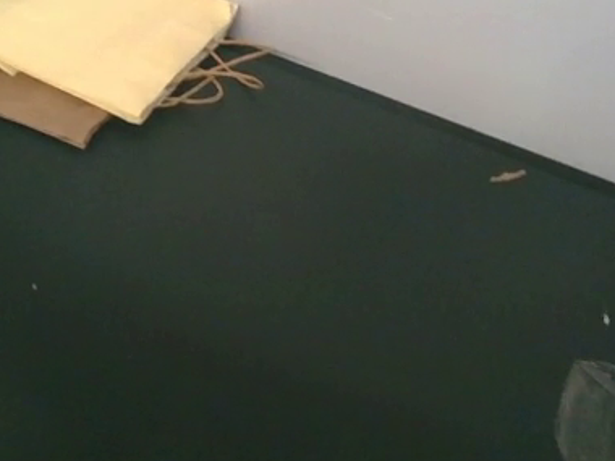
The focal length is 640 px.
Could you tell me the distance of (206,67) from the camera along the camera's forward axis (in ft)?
2.291

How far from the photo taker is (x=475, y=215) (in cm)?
61.0

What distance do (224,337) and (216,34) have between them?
14.16 inches

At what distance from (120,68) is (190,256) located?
9.30 inches

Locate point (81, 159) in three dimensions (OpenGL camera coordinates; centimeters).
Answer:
(-22.2, 7.0, -60.3)

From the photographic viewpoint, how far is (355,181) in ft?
2.036

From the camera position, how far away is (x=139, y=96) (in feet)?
2.057

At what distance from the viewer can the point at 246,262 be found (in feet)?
1.812

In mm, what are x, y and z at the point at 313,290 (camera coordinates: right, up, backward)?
(4, -50, -544)

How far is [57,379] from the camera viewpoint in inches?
18.63

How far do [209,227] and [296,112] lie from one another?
176 mm

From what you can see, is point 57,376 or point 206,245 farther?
point 206,245

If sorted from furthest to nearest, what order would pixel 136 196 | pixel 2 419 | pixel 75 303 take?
pixel 136 196 → pixel 75 303 → pixel 2 419

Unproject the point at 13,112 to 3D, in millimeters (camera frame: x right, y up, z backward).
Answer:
(-303, 121, -621)

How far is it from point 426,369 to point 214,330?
16.8cm

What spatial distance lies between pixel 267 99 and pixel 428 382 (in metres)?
0.338

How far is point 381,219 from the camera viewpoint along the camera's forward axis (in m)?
0.596

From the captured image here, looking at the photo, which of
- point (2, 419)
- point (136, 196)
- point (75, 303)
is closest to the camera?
point (2, 419)

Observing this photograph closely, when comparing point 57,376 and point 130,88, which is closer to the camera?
point 57,376

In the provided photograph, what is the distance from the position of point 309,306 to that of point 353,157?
178mm

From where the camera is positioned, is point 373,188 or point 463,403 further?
point 373,188

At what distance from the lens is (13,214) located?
557mm

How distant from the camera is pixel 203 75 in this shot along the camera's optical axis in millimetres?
682
